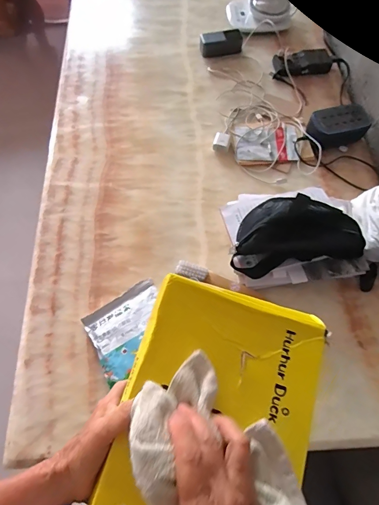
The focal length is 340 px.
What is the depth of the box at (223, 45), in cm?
109.3
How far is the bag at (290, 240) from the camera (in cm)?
76.1
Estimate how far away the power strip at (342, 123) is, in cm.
92.3
